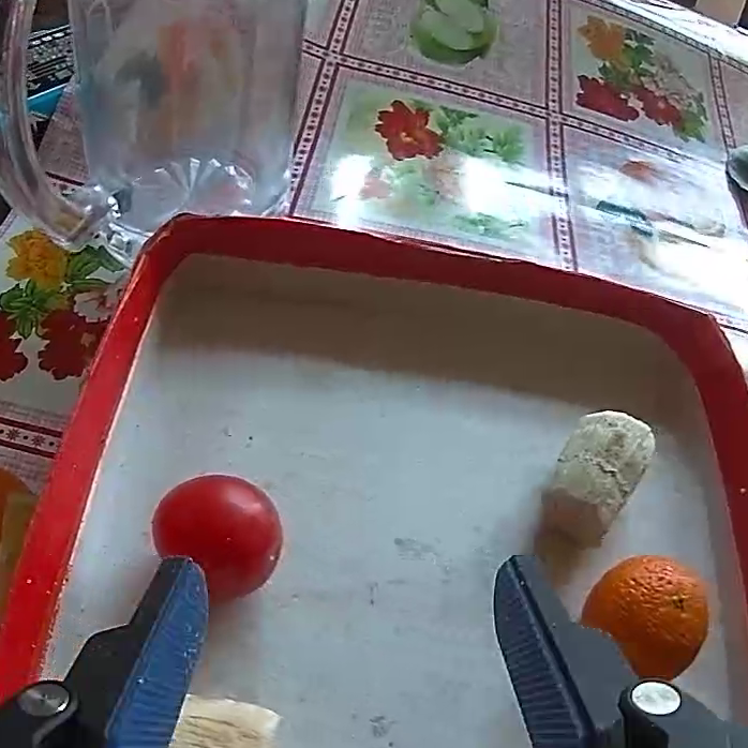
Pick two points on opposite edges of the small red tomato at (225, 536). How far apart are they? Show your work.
Actual size ≈ 3.2 cm
Opposite edges: (173, 488), (270, 577)
Apparent size = √((270 − 173)² + (577 − 488)²) = 132 px
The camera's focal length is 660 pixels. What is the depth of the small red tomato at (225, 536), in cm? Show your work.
Depth = focal length × actual size ÷ apparent size = 660 × 3.2 ÷ 132 = 16.0 cm
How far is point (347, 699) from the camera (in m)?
0.156
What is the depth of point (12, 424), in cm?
19.2
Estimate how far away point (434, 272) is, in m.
0.221
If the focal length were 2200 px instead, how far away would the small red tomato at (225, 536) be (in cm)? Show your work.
Depth = focal length × actual size ÷ apparent size = 2200 × 3.2 ÷ 132 = 53.3 cm
